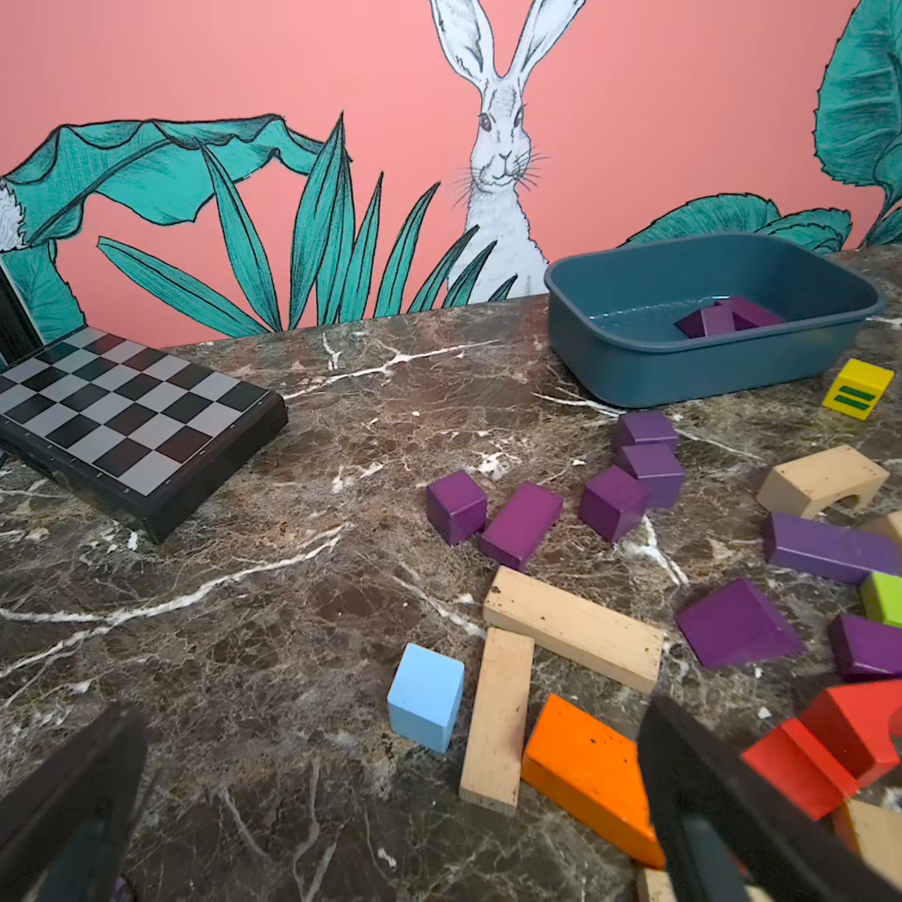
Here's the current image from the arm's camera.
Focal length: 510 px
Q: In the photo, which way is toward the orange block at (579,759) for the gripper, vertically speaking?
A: Down.
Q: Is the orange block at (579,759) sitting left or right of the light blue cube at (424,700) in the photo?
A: Right.
